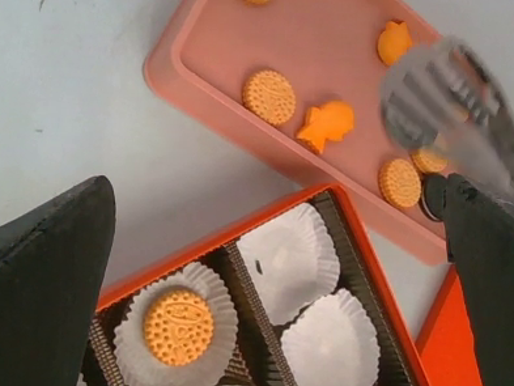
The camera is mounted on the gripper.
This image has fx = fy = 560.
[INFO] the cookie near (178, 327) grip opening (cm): 4.6
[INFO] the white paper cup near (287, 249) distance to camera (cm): 45.9
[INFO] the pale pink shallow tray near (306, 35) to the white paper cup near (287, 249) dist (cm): 19.7
